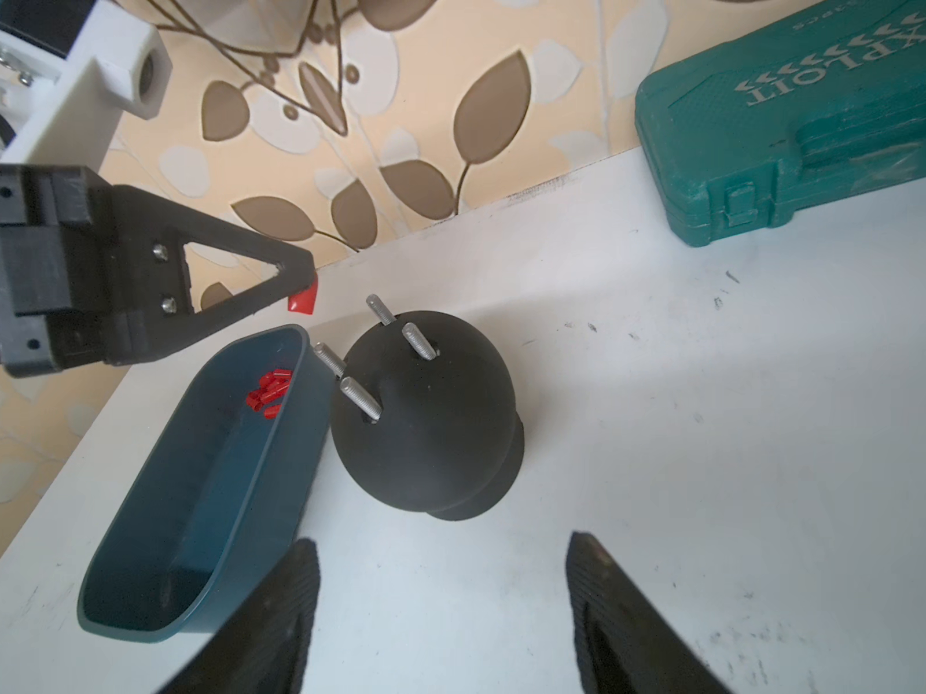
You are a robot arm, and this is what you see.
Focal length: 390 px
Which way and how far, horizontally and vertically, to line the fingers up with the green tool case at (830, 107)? 256 mm right, then 102 mm up.
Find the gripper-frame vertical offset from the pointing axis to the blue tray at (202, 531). 239 mm down.
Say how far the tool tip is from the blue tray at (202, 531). About 388 mm.
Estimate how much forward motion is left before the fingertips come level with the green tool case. About 231 mm.
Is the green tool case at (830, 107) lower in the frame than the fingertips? No.
